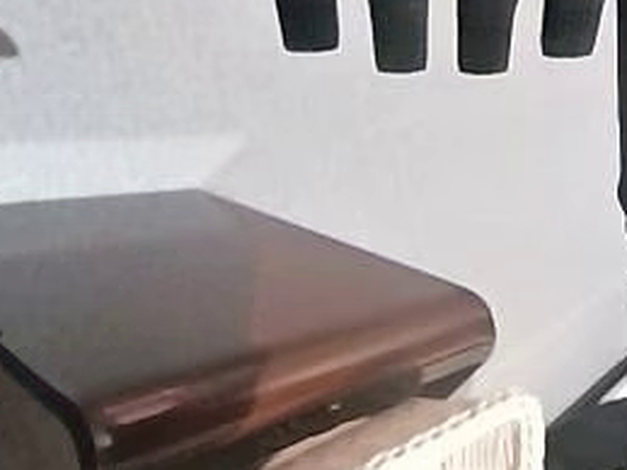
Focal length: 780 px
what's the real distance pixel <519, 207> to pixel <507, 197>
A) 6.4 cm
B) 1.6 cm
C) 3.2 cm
C)
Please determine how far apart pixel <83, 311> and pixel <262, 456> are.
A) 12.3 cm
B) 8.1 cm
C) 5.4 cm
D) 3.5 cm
A)
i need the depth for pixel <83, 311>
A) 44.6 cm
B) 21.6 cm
A)
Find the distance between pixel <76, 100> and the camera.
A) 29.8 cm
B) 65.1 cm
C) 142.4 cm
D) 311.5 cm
B)
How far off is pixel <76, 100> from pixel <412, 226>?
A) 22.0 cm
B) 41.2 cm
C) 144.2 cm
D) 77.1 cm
B)
